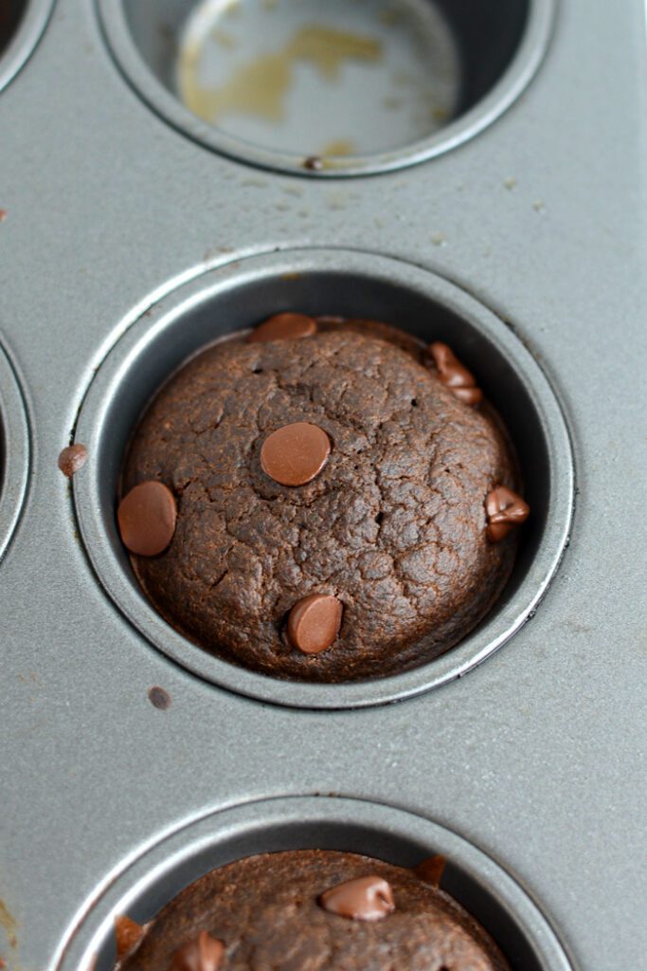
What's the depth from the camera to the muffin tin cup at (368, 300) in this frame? 242 millimeters
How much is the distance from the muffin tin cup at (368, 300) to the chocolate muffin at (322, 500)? 44 millimeters
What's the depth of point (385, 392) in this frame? 223 millimeters
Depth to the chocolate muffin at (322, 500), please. 215 millimeters
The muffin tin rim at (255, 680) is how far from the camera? 209 millimeters
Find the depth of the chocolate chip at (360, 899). 193 millimeters
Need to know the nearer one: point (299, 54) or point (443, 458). point (443, 458)
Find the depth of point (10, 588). 216 millimeters
